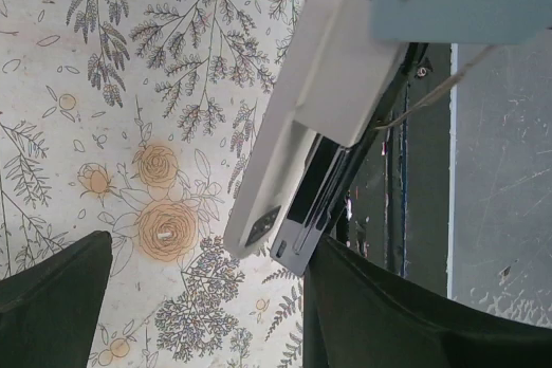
[request] gap between jaw tips and the stapler seen at x=331, y=87? Round it. Write numbers in words.
[reply] seven centimetres
[request] Is the tool tip left of the dark magazine seen at x=310, y=208? Answer yes or no.
[reply] yes
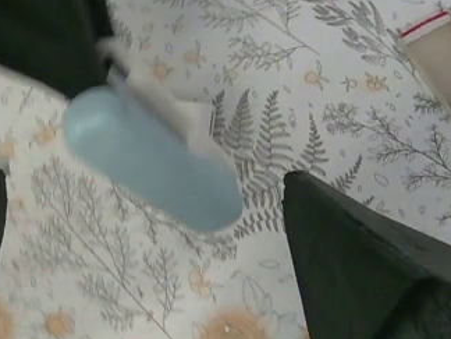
[request] gap between jaw tips and the blue stapler seen at x=155, y=159? Round it. Write numbers in words.
[reply] seven centimetres
